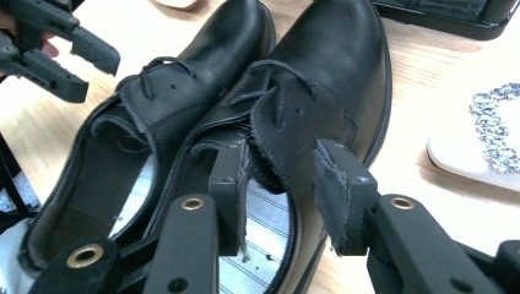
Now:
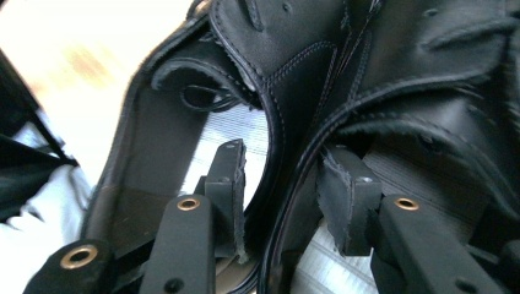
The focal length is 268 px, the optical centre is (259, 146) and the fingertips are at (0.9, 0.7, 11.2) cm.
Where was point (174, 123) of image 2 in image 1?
[115, 163]
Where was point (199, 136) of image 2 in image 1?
[138, 175]
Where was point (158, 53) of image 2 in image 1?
[94, 113]
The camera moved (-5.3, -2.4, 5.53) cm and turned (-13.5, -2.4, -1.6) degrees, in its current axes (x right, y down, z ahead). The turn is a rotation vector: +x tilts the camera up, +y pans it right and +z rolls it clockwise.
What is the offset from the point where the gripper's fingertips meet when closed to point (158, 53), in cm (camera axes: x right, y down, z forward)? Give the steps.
Same point in image 1: (94, 113)
Lens distortion: small
Without the rotation = (94, 113) rotated by (13.5, 2.4, 1.6) degrees = (102, 43)
Parallax in x = 102 − 158 = -56 px
Pixels from centre = 102 − 259 = -157 px
Depth = (focal length × move right − pixels from centre × move ahead) ÷ parallax = (268 × (-5.3) − (-157) × 5.53) ÷ (-56) = (-1420.4 − (-868.21)) ÷ (-56) = -552.19 ÷ (-56) = 9.9 cm
Right of the camera = (x − centre x) × depth ÷ focal length = (158 − 259) × 9.9 ÷ 268 = -3.7 cm
Down from the camera = (y − centre y) × depth ÷ focal length = (53 − 146) × 9.9 ÷ 268 = -3.4 cm
Offset = (right, down, depth) − fingertips = (-3.7, -3.4, 9.9) − (0.9, 0.7, 11.2) = (-4.6, -4.1, -1.3) cm
Would closing now pinch that exact spot? no
